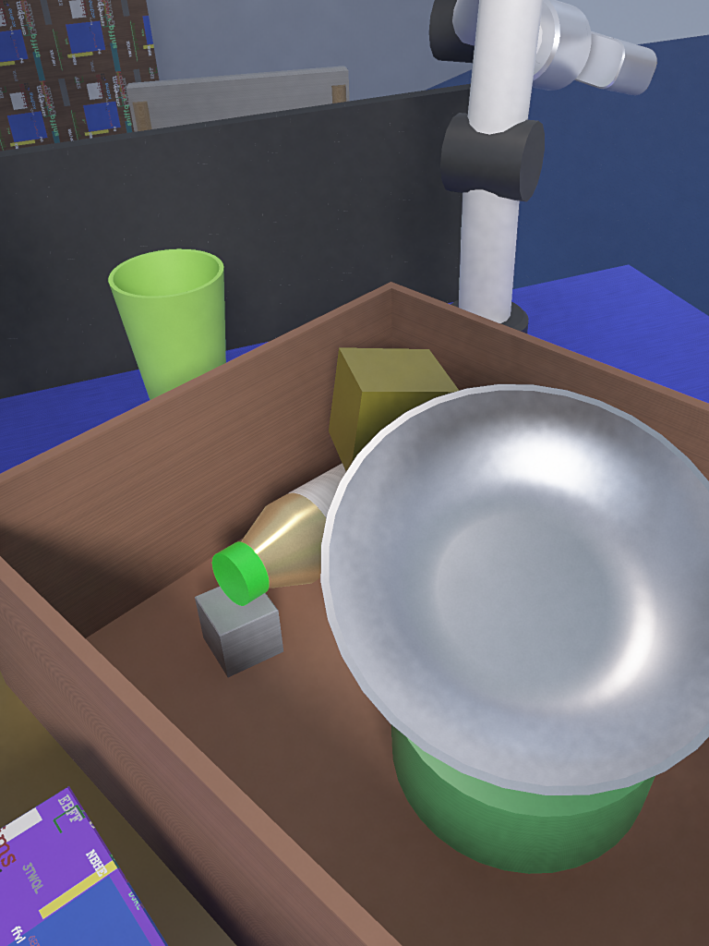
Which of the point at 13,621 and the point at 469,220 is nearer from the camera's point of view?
the point at 13,621

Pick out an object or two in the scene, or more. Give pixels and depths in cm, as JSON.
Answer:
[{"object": "bowl", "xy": [526, 588], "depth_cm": 35.8}]

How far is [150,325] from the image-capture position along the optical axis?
1.919 ft

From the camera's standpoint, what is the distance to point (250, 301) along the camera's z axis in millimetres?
1019

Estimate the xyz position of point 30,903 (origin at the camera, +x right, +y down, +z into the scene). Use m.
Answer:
(-0.107, 0.143, 0.290)

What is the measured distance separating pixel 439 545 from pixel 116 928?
18.2 centimetres

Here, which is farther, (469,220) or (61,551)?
(469,220)

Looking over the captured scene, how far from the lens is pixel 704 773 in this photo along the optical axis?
1.309 ft

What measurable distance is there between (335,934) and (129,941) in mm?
76

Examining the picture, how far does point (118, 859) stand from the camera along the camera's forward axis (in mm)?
380

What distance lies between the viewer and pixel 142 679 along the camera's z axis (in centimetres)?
45.5

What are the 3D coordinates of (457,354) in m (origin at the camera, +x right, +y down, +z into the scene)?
(0.062, -0.072, 0.529)

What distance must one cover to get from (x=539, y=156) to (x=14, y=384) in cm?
63.2

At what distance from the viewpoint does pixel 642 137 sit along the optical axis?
3959 mm

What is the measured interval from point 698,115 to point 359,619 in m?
4.541

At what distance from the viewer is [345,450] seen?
18.32 inches

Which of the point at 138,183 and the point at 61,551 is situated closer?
the point at 61,551

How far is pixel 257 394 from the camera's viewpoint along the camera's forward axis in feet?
1.630
